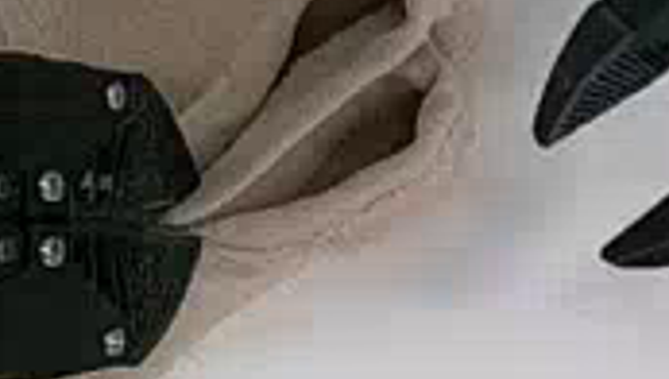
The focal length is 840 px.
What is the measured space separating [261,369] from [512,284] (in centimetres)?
14.5

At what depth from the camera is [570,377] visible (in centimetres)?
48.5

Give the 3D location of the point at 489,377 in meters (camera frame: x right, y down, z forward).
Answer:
(0.085, 0.104, 0.453)

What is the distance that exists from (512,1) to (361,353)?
18.8cm

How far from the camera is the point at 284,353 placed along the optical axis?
39.2 centimetres

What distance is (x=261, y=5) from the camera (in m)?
0.34

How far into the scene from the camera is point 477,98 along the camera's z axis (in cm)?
41.0

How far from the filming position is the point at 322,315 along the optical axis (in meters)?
0.40

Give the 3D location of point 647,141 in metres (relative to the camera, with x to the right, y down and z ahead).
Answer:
(0.184, -0.029, 0.473)

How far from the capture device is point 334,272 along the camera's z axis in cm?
39.5

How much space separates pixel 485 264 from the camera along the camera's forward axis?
17.15 inches

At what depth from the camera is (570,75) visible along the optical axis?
0.962 feet

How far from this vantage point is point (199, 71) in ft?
1.11

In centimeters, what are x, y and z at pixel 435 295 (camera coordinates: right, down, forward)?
(5.2, 5.4, 42.4)
